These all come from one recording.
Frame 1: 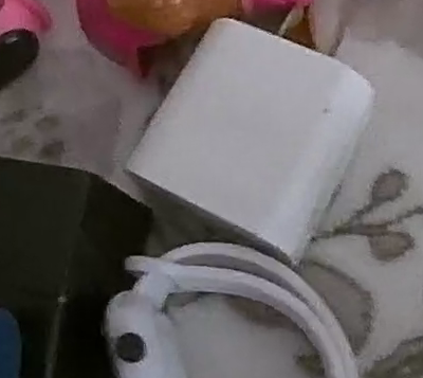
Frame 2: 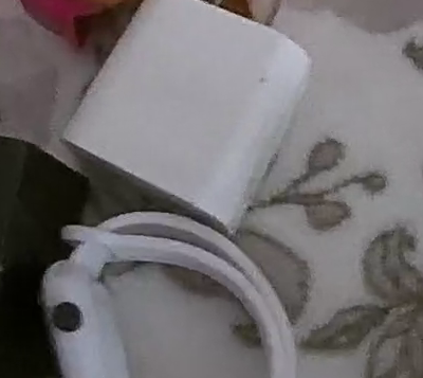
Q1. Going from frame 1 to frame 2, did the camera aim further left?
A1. no

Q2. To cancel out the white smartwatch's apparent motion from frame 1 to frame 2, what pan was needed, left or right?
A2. left

